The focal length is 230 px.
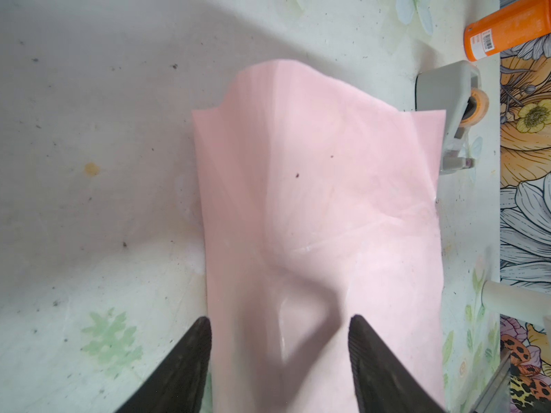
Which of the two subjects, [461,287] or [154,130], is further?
[461,287]

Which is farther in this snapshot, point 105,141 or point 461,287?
point 461,287

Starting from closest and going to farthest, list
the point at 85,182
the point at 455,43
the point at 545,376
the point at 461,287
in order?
the point at 85,182
the point at 455,43
the point at 461,287
the point at 545,376

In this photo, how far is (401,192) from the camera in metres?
0.12

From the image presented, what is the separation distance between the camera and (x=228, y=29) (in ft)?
0.49

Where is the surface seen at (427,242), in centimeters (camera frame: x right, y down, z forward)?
(9.1, 2.0, 13.8)

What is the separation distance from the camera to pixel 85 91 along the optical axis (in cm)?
11.4

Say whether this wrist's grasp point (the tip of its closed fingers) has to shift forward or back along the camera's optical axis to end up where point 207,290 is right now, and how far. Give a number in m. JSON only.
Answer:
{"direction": "forward", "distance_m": 0.051}

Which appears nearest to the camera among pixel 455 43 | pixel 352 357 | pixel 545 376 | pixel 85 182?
pixel 352 357

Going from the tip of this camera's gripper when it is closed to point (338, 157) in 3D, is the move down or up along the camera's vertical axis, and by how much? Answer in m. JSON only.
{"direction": "up", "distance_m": 0.066}

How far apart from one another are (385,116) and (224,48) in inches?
4.35

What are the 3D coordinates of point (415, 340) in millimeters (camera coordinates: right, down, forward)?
(82, 73, 136)

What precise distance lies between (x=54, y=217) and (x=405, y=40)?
0.35m

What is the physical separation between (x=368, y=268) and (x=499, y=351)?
630mm

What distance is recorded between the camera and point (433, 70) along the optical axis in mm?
263

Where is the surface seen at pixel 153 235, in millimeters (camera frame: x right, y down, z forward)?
(-68, 15, 133)

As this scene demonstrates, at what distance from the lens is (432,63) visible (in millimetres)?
298

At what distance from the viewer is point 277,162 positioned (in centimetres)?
7.7

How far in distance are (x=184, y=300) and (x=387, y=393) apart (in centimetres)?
11.6

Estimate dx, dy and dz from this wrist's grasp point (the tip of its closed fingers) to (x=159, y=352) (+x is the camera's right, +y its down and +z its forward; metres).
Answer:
(-0.068, 0.030, 0.041)

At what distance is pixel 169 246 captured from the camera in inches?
5.41

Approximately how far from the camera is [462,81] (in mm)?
240

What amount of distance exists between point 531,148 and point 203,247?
687mm

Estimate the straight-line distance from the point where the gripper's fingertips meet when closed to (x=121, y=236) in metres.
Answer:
0.09

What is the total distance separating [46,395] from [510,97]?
795 millimetres

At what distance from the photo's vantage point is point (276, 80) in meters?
0.07

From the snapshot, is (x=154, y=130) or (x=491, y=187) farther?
(x=491, y=187)
